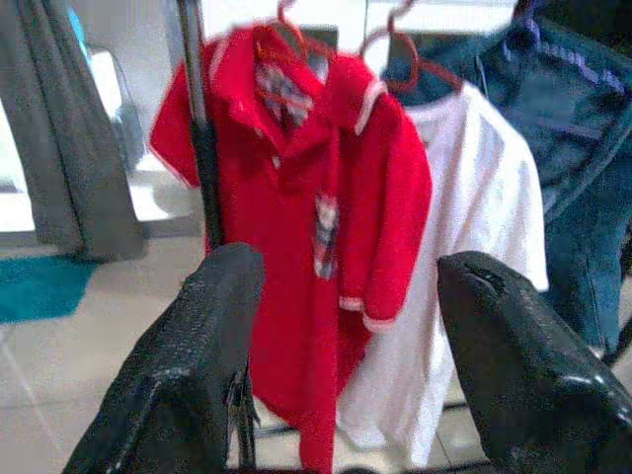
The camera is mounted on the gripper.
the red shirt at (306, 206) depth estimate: 18.0 in
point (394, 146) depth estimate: 13.8 in
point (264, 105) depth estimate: 17.5 in
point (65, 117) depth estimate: 41.8 in
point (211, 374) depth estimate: 2.6 in
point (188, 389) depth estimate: 2.4 in
